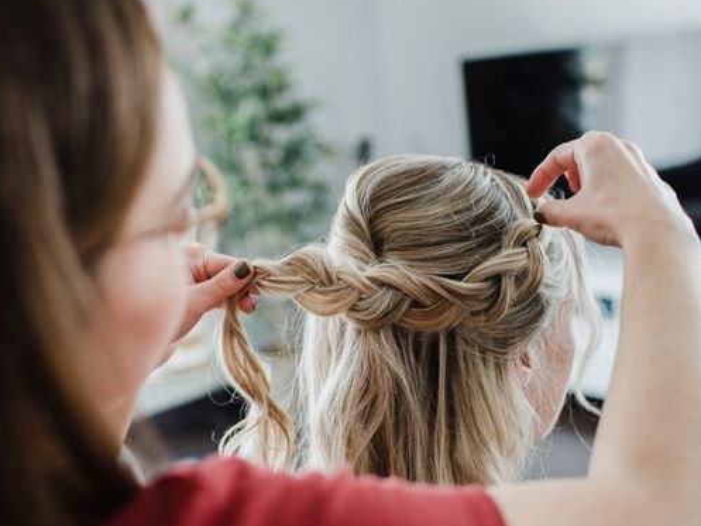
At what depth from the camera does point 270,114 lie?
320 cm

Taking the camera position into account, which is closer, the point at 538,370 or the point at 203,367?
the point at 538,370

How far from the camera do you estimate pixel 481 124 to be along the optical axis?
3346 millimetres

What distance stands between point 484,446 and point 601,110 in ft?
7.53

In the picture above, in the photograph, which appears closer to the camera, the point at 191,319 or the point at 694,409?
the point at 694,409

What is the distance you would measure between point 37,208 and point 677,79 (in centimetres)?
264

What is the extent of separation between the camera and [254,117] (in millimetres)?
3152

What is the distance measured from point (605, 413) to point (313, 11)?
3.52m

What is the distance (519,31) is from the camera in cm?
339

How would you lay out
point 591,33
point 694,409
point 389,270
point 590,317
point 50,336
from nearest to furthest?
point 50,336
point 694,409
point 389,270
point 590,317
point 591,33

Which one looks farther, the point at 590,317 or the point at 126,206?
the point at 590,317

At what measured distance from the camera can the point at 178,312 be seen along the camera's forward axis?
521 mm

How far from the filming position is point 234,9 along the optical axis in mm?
3195

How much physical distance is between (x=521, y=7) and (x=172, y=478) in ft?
10.5

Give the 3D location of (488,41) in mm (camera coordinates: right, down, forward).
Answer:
(575, -921, 3521)

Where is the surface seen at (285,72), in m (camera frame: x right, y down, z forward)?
(-0.25, -0.73, 3.25)

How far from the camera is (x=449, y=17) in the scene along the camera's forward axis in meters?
3.66

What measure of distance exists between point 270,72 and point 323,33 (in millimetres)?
764

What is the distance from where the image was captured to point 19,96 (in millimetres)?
400

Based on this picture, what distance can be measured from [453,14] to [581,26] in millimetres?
666

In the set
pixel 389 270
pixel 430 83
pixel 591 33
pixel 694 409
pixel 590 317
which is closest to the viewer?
pixel 694 409

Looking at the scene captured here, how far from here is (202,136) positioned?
3.15m

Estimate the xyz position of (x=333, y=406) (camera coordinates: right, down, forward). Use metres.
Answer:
(-0.02, 0.16, 0.91)
